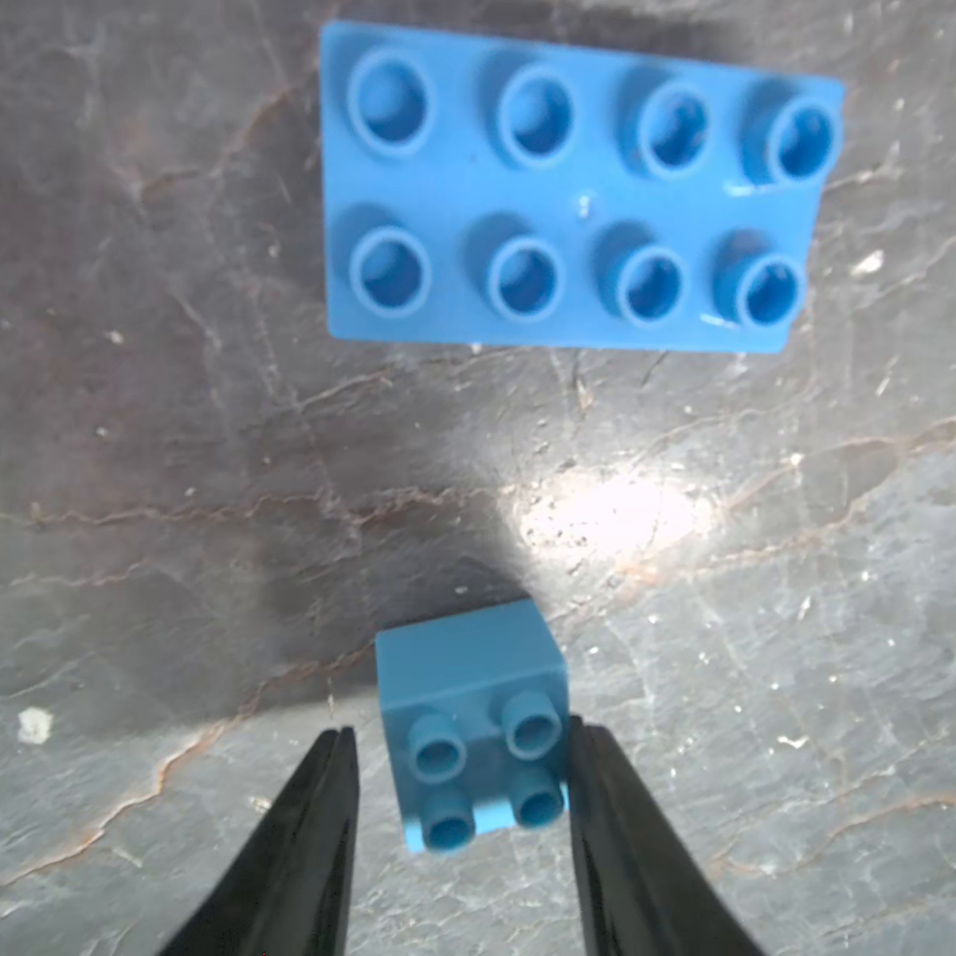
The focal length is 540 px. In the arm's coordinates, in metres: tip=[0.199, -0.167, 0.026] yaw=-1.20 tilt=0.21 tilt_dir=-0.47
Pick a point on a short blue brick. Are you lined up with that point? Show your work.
Short blue brick: at (475, 727)
Spot straight below the gripper: (452, 769)
Offset right in the picture: about 0.002 m
Offset up in the picture: about 0.012 m
Picture right, in the arm's axes = (cos(yaw), sin(yaw)) = (cos(-1.20), sin(-1.20)) = (0.362, -0.932)
Picture up, in the arm's axes = (-sin(yaw), cos(yaw)) = (0.932, 0.362)
Move = offset right * picture right + offset up * picture up = 0.002 * (0.362, -0.932) + 0.012 * (0.932, 0.362) = (0.012, 0.002) m
Goal = tip + move = (0.199, -0.167) + (0.012, 0.002) = (0.211, -0.165) m
Distance to move = sqrt(0.012^2 + 0.002^2) = 0.012 m
Lined up (within 0.02 m)? 0.012 < 0.02, so yes
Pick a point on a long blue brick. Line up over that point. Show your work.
Long blue brick: at (574, 190)
Spot straight below the gripper: (452, 769)
Offset right in the picture: about 0.013 m
Offset up in the picture: about 0.087 m
Picture right, in the arm's axes = (cos(yaw), sin(yaw)) = (cos(-1.20), sin(-1.20)) = (0.362, -0.932)
Picture up, in the arm's axes = (-sin(yaw), cos(yaw)) = (0.932, 0.362)
Move = offset right * picture right + offset up * picture up = 0.013 * (0.362, -0.932) + 0.087 * (0.932, 0.362) = (0.086, 0.019) m
Goal = tip + move = (0.199, -0.167) + (0.086, 0.019) = (0.285, -0.148) m
Distance to move = sqrt(0.086^2 + 0.019^2) = 0.088 m
Lined up before the move (within 0.02 m)? 0.088 >= 0.02, so no
